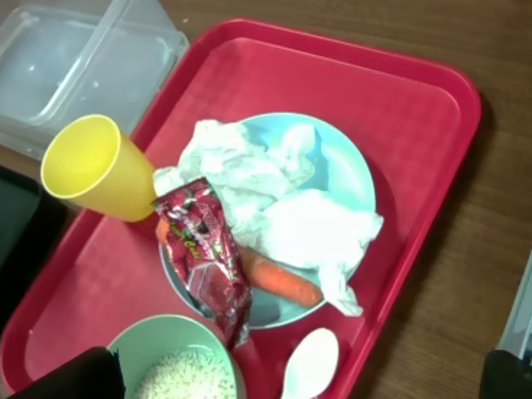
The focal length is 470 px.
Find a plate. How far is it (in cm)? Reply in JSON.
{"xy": [341, 178], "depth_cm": 38.2}
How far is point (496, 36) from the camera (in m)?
0.403
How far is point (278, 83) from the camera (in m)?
0.452
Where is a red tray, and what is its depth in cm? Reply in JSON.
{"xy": [259, 68], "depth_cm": 46.7}
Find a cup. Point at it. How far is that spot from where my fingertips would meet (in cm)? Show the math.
Where the fingertips would meet: pixel (296, 372), depth ≈ 9.5 cm
Cup: pixel (110, 177), depth ≈ 36.7 cm
Forward = object depth - fingertip depth = 36.7 - 9.5 = 27.2 cm
Right of the fingertips ≈ -14.6 cm
Down from the fingertips ≈ -5.3 cm
Straight-line distance = sqrt(forward^2 + right^2 + down^2) = sqrt(27.2^2 + (-14.6)^2 + (-5.3)^2) = 31.3 cm
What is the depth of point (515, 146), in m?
0.360
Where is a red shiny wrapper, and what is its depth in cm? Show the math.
Location: (201, 245)
Edge pixels: (178, 189), (239, 343)
Apparent size = sqrt((239 - 178)^2 + (343 - 189)^2) = 166 px
True size ≈ 12.3 cm
Distance from the camera = focal length * true size / apparent size = 470 * 12.3 / 166 = 34.8 cm
